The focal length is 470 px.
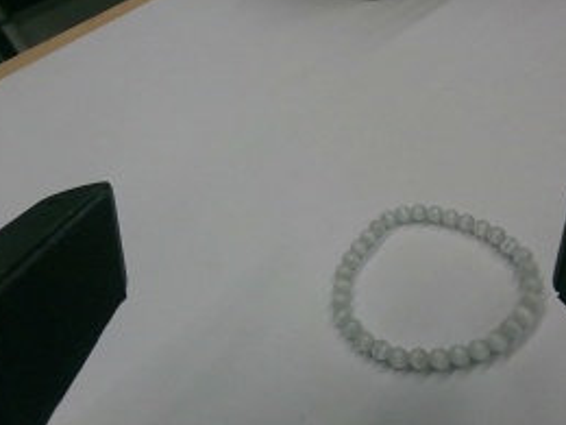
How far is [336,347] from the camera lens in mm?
146

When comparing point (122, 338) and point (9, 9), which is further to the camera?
point (9, 9)

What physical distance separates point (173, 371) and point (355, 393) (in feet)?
0.198

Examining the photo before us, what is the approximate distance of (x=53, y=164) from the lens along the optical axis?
0.266 m

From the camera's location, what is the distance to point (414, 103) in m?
0.224

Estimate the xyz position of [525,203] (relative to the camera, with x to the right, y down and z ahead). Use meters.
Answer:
(0.087, -0.003, 0.165)

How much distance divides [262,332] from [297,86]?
0.498ft

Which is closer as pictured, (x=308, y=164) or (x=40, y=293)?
(x=40, y=293)

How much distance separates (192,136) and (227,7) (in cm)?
16.5

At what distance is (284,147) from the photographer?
22.5 cm

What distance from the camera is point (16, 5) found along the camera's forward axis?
1.445 meters

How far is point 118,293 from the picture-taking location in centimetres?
9.5

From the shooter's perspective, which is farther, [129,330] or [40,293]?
[129,330]

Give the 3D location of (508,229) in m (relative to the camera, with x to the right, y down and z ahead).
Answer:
(0.078, 0.006, 0.160)

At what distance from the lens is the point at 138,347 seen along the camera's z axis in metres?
0.165

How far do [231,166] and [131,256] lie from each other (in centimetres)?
6.1

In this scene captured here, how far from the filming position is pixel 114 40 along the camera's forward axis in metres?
0.375

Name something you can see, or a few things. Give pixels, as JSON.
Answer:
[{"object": "bracelet", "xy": [434, 358]}]
